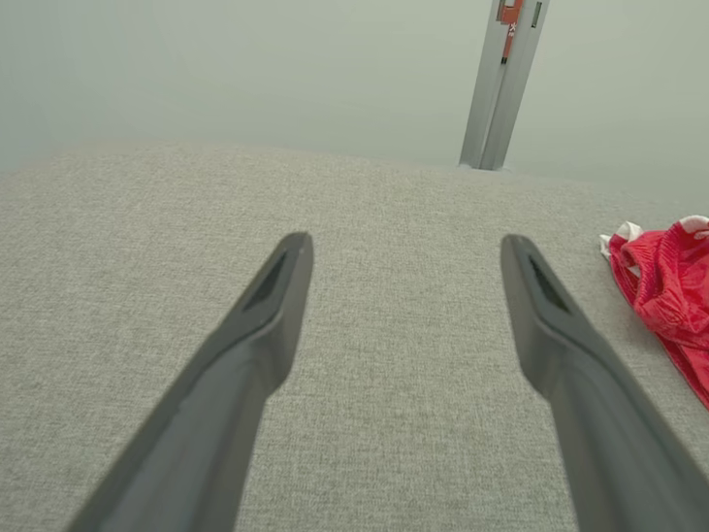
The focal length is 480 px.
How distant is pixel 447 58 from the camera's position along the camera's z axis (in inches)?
26.47

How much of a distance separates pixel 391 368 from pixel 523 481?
0.253 feet

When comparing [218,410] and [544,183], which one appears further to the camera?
[544,183]

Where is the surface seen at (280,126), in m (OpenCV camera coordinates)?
(-0.116, -0.222, 0.751)

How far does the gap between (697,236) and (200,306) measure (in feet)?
0.985

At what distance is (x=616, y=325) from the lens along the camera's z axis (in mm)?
274

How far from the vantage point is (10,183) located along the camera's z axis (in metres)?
0.380

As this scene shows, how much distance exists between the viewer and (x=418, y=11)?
63.5cm

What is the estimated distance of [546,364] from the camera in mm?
78

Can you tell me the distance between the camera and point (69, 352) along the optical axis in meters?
0.242

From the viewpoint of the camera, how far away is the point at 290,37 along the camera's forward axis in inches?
26.30

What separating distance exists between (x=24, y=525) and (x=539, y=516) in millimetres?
194

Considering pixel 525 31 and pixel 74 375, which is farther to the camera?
pixel 525 31

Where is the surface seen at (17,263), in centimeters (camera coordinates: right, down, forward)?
(-20.0, -0.2, 29.5)

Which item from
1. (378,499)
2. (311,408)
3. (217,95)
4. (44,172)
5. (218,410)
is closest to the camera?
(218,410)

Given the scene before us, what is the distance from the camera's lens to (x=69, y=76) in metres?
0.719

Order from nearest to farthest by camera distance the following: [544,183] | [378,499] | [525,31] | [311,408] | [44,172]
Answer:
[378,499]
[311,408]
[44,172]
[544,183]
[525,31]

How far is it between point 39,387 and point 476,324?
217 mm

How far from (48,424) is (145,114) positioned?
0.648 meters

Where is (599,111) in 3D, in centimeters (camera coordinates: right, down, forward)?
(38.7, -24.3, 70.2)

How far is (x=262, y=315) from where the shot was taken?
82 millimetres

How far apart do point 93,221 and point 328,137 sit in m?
0.479

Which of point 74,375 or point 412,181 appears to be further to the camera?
point 412,181
